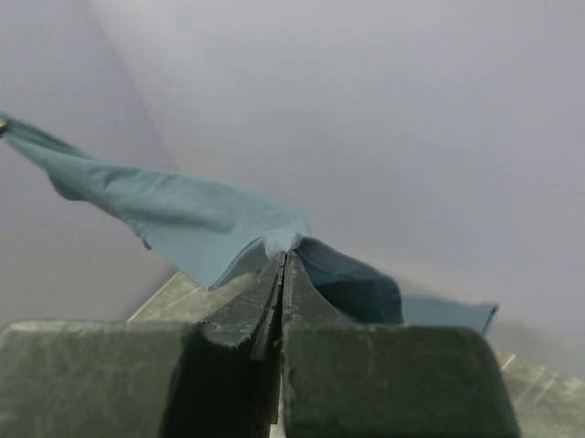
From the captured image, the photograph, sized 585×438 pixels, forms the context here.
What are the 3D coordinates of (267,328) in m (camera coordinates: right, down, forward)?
(-0.007, 0.023, 0.074)

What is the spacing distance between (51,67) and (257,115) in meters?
0.41

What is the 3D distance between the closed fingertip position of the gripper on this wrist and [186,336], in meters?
0.12

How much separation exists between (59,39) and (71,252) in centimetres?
43.1

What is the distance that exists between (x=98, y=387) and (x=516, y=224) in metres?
0.54

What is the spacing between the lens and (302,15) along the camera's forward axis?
465mm

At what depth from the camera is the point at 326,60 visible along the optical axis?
48.7 cm

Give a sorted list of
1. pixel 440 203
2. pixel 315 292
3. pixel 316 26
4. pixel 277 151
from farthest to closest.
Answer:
pixel 277 151 → pixel 440 203 → pixel 316 26 → pixel 315 292

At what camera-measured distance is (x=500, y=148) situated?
42.6 cm

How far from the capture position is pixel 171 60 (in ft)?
2.23

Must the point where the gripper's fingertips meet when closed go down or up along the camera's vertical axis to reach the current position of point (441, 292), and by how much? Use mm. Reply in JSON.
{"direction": "down", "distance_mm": 118}

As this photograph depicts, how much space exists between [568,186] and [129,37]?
2.568 feet

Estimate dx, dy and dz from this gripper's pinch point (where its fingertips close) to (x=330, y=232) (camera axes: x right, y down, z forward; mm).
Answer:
(68, 12, 581)

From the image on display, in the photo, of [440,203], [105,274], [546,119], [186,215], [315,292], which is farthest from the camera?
[105,274]

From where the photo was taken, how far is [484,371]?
0.03 m

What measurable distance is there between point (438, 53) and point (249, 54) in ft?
0.95

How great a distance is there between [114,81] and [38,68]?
0.466ft

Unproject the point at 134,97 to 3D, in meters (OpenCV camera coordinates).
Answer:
(-0.378, -0.276, 0.820)

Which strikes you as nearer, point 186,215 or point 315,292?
point 315,292

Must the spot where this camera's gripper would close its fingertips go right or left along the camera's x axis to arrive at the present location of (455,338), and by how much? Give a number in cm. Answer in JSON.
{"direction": "right", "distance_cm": 2.0}

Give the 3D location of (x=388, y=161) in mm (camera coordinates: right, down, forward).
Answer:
(132, -82, 534)

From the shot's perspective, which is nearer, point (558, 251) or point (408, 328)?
point (408, 328)

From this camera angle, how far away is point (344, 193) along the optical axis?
2.087ft

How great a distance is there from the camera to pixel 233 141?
0.73 meters

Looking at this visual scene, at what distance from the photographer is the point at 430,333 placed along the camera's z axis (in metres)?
0.03

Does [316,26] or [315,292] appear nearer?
[315,292]

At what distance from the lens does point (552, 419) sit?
54.9cm
